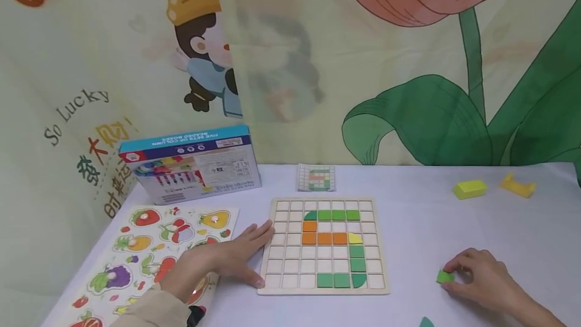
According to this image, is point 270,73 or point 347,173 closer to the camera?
point 270,73

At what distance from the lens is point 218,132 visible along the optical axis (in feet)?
1.852

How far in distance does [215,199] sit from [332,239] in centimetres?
27.0

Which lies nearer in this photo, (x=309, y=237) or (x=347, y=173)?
(x=309, y=237)

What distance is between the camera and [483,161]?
2.128ft

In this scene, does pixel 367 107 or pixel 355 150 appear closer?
pixel 367 107

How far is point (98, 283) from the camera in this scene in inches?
20.11

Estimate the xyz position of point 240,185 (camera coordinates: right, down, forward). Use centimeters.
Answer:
(-10.7, 5.4, 64.2)

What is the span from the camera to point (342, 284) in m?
0.468

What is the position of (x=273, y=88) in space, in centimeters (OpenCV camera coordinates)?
(-3.0, -16.0, 56.3)

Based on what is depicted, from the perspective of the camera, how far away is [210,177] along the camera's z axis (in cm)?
60.9

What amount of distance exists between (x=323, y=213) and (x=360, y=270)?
0.147 meters

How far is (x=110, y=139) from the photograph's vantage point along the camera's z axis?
729 mm

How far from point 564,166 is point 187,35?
875 mm

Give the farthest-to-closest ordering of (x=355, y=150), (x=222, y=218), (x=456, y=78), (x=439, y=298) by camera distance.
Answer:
(x=355, y=150)
(x=222, y=218)
(x=456, y=78)
(x=439, y=298)

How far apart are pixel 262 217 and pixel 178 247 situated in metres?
0.161

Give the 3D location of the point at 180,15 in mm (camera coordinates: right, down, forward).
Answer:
(-176, -267, 498)

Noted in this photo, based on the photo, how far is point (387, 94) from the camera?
55.6 cm

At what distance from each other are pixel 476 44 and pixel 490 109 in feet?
0.554

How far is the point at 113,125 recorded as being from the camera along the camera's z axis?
0.724 metres

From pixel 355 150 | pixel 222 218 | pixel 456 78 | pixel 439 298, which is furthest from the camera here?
pixel 355 150

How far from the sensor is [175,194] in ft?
2.048

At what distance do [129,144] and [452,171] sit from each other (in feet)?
2.240
